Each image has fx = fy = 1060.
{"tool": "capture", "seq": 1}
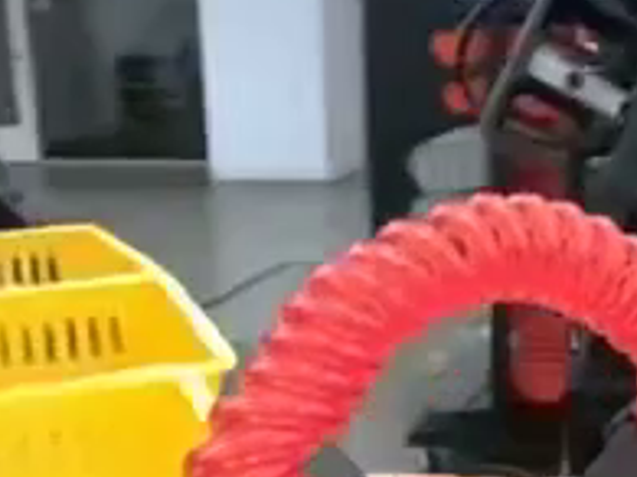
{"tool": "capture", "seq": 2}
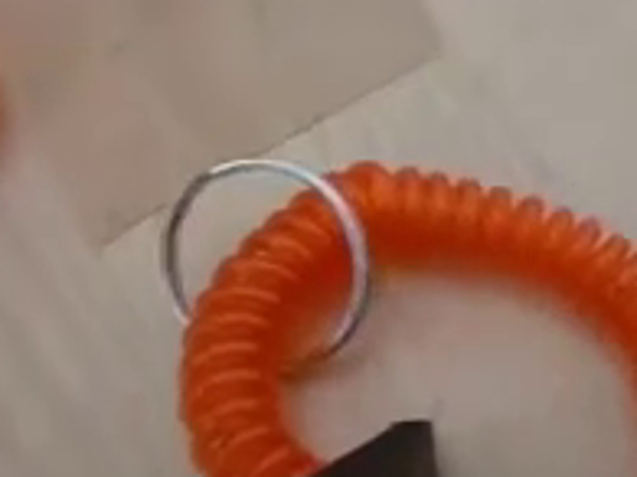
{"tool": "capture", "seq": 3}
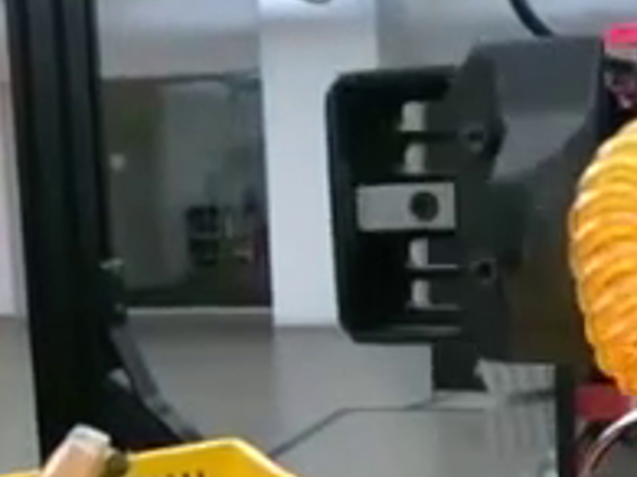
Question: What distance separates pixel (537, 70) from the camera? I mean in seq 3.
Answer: Close to 18 centimeters.

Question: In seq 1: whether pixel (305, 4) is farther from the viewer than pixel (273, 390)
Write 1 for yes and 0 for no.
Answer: 1

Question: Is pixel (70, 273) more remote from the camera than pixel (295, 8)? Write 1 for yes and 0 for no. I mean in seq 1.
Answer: 0

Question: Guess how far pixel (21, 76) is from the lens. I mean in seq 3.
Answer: Roughly 60 centimeters.

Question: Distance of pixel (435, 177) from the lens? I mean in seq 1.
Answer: Estimated at 264 centimeters.

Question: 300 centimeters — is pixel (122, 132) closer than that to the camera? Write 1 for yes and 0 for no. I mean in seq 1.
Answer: 0

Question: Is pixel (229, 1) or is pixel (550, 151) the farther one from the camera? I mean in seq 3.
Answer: I'd go with pixel (229, 1).

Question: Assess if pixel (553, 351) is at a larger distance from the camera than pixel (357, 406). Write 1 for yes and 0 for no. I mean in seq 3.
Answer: 0

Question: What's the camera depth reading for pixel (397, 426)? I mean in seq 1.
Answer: About 293 centimeters.

